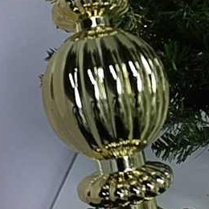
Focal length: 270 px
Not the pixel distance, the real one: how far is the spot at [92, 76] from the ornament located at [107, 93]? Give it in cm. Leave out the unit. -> 0.6
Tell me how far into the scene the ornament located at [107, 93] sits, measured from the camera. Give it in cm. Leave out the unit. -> 7.0
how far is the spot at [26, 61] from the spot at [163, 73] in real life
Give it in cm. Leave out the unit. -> 48.0
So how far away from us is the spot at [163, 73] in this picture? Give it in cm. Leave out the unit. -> 8.3
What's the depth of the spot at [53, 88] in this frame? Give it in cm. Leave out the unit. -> 7.6
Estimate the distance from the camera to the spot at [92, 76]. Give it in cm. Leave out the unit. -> 7.0
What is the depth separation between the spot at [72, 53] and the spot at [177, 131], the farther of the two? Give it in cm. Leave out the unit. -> 12.9
